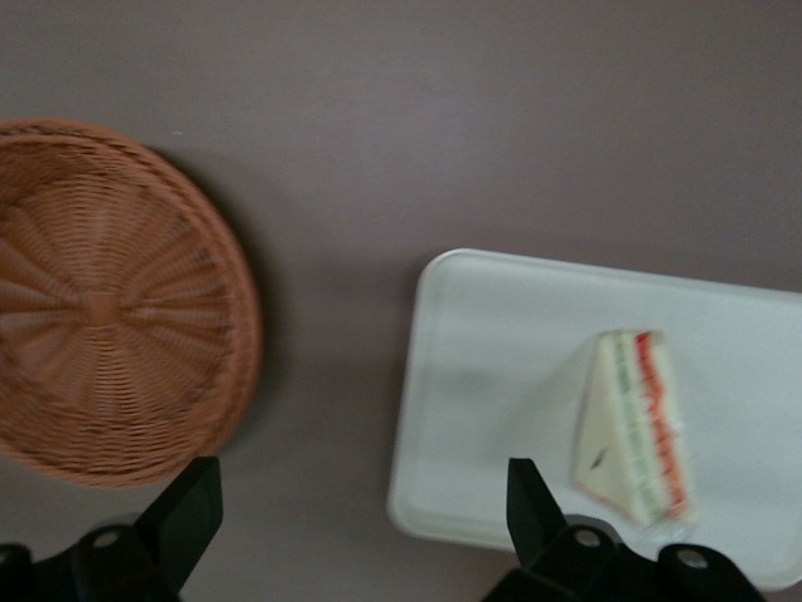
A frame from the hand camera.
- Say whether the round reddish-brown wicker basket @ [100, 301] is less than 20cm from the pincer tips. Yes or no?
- No
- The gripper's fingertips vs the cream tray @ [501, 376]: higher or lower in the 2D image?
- In the 2D image, the gripper's fingertips appear lower than the cream tray @ [501, 376].
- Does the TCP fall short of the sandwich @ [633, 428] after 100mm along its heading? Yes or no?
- Yes
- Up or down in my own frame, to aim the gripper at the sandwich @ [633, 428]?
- Move down.
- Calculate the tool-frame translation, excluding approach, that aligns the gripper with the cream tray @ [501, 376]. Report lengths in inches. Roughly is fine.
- Shift 4in to the right and 2in down.
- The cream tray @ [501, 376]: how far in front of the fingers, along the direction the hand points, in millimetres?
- 246mm ahead.
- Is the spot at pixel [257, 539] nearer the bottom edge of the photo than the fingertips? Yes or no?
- Yes.
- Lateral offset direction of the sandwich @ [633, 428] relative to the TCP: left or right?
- Right, as far as I can tell.
